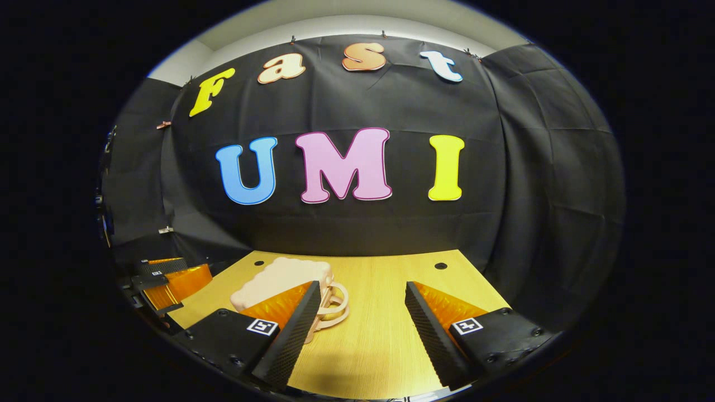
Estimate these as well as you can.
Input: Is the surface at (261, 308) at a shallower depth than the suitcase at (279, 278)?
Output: yes
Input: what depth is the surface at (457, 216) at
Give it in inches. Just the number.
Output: 28.9
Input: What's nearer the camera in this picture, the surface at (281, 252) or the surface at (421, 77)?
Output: surface at (421, 77)
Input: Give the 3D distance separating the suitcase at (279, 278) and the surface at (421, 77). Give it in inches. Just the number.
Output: 40.3
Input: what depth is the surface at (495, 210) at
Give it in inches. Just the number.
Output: 28.4
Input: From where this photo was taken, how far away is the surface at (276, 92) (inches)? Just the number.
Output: 21.3
